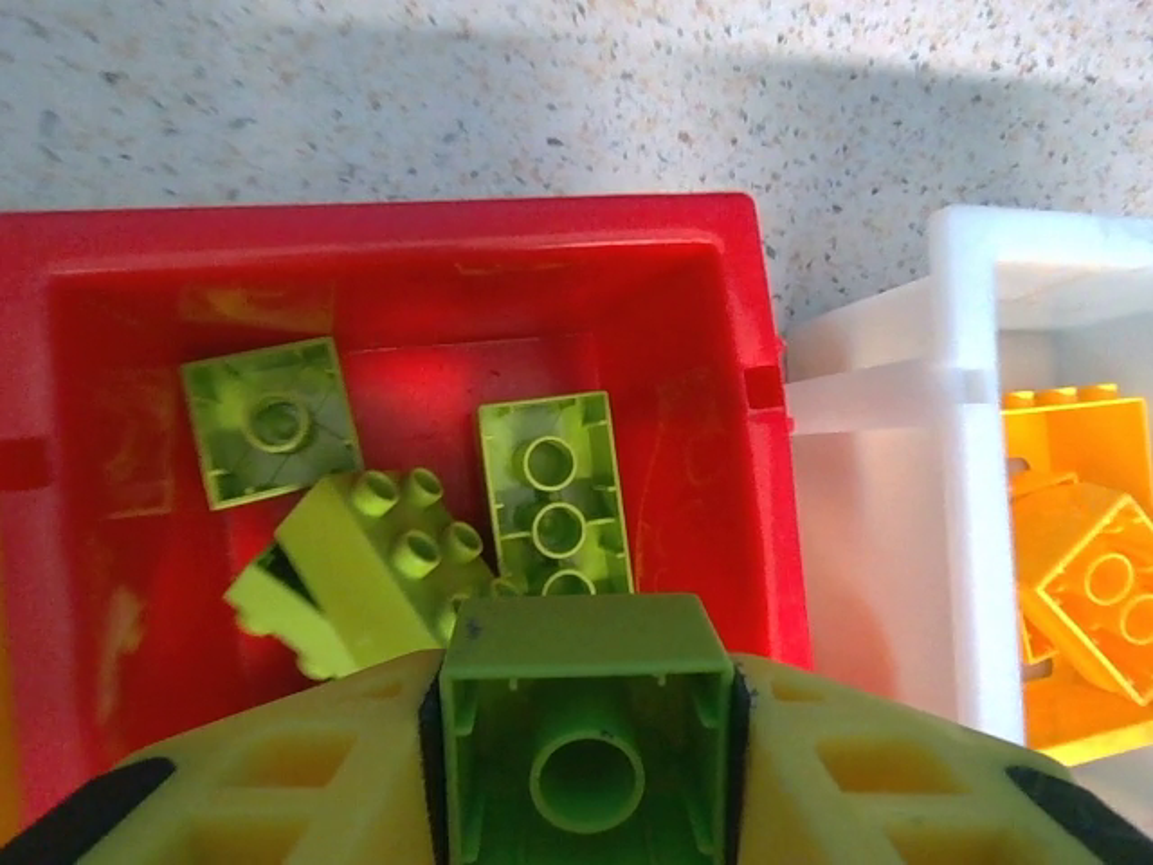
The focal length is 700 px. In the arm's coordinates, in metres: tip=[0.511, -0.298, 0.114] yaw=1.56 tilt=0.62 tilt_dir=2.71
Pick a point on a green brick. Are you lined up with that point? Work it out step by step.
Green brick: pixel (586, 777)
Spot straight below the gripper: (585, 689)
Error right in the image ≈ -0.003 m
Error up in the image ≈ -0.007 m
Image right, in the arm's axes = (cos(yaw), sin(yaw)) = (cos(1.56), sin(1.56)) = (0.011, 1.000)
Image up, in the arm's axes = (-sin(yaw), cos(yaw)) = (-1.000, 0.011)
Move = error right · image right + error up · image up = -0.003 · (0.011, 1.000) + (-0.007) · (-1.000, 0.011) = (0.007, -0.003) m
Target = tip + move = (0.511, -0.298) + (0.007, -0.003) = (0.518, -0.301) m
Length of the move = √(0.007² + (-0.003)²) = 0.008 m
Lined up (within 0.02 m)? 0.008 < 0.02, so yes
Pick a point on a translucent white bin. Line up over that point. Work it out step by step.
Translucent white bin: pixel (865, 388)
Spot straight below the gripper: (585, 689)
Error right in the image ≈ 0.077 m
Error up in the image ≈ 0.049 m
Image right, in the arm's axes = (cos(yaw), sin(yaw)) = (cos(1.56), sin(1.56)) = (0.011, 1.000)
Image up, in the arm's axes = (-sin(yaw), cos(yaw)) = (-1.000, 0.011)
Move = error right · image right + error up · image up = 0.077 · (0.011, 1.000) + 0.049 · (-1.000, 0.011) = (-0.048, 0.078) m
Target = tip + move = (0.511, -0.298) + (-0.048, 0.078) = (0.463, -0.220) m
Length of the move = √((-0.048)² + 0.078²) = 0.092 m
Lined up before moving (within 0.02 m)? 0.092 ≥ 0.02, so no
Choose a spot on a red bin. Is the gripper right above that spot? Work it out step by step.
Red bin: pixel (108, 236)
Spot straight below the gripper: (585, 689)
Error right in the image ≈ -0.064 m
Error up in the image ≈ 0.060 m
Image right, in the arm's axes = (cos(yaw), sin(yaw)) = (cos(1.56), sin(1.56)) = (0.011, 1.000)
Image up, in the arm's axes = (-sin(yaw), cos(yaw)) = (-1.000, 0.011)
Move = error right · image right + error up · image up = -0.064 · (0.011, 1.000) + 0.060 · (-1.000, 0.011) = (-0.061, -0.063) m
Target = tip + move = (0.511, -0.298) + (-0.061, -0.063) = (0.450, -0.361) m
Length of the move = √((-0.061)² + (-0.063)²) = 0.088 m
Lined up (within 0.02 m)? 0.088 ≥ 0.02, so no
